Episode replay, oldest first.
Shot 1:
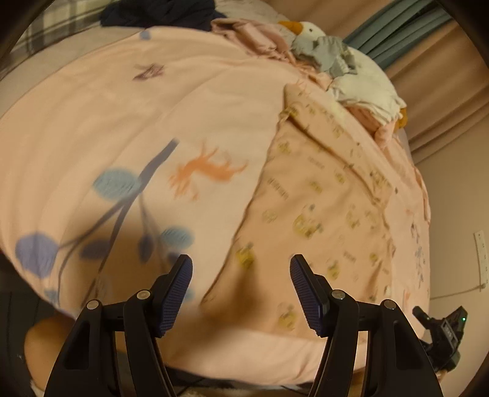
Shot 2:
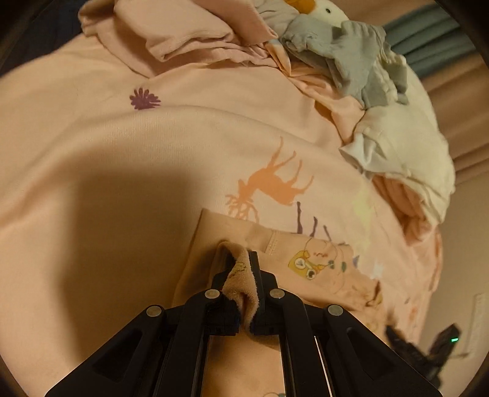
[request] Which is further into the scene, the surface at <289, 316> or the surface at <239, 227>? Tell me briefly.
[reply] The surface at <239, 227> lies farther out.
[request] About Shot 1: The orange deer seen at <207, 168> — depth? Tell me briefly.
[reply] Around 17.1 centimetres.
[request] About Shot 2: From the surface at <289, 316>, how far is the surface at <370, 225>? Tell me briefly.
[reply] Straight line: 21.4 centimetres.
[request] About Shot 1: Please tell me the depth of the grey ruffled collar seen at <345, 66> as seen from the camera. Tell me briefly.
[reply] Roughly 44.7 centimetres.
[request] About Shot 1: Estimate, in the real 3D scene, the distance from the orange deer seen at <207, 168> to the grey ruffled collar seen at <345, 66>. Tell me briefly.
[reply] Best guess: 67.4 centimetres.
